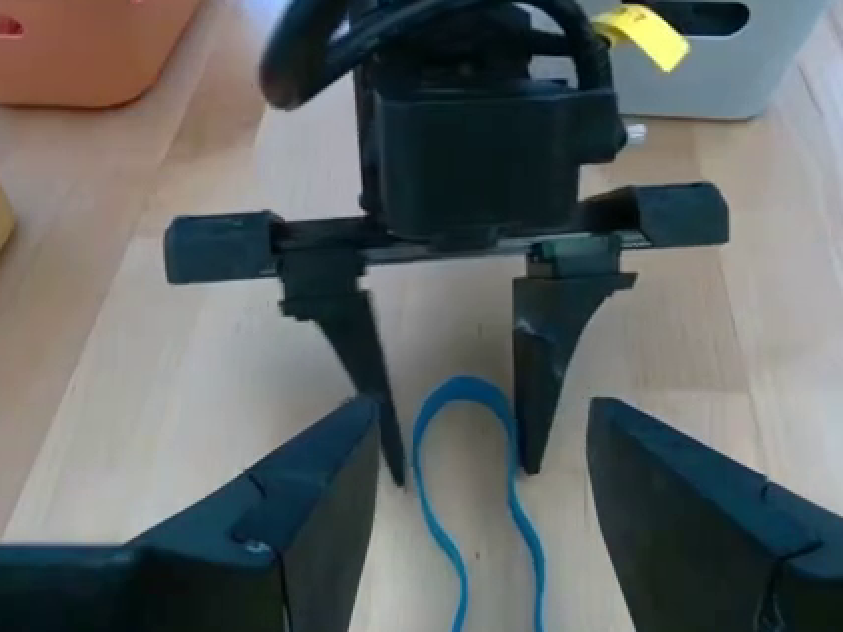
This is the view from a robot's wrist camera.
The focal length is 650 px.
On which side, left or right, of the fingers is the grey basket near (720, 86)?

Right

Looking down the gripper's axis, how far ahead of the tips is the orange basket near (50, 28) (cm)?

26.1 cm

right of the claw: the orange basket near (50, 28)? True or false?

False

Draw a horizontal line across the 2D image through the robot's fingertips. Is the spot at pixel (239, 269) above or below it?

Above

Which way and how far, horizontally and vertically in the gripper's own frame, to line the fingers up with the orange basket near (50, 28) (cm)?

Left by 19.9 cm and up by 8.4 cm

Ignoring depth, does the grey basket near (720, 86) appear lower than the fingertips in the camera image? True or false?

False

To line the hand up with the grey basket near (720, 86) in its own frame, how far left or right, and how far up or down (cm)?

Right by 14.0 cm and up by 5.6 cm

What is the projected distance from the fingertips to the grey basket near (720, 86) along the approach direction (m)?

0.245 m

